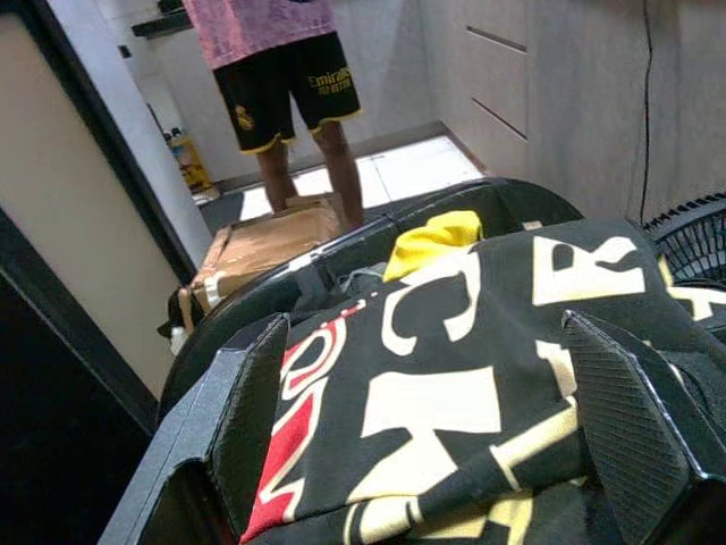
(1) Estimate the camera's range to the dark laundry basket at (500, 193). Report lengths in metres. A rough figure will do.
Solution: Its depth is about 0.39 m.
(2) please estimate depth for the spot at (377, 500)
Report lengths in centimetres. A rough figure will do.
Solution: It's 12 cm away.
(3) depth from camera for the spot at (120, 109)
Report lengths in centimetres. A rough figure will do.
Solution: The camera is 95 cm from the spot at (120, 109).
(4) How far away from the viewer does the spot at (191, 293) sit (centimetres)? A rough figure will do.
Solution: About 88 cm from the camera.
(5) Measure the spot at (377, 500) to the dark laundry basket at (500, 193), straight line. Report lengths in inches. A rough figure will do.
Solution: Approximately 12 in.
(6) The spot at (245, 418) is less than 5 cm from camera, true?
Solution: no
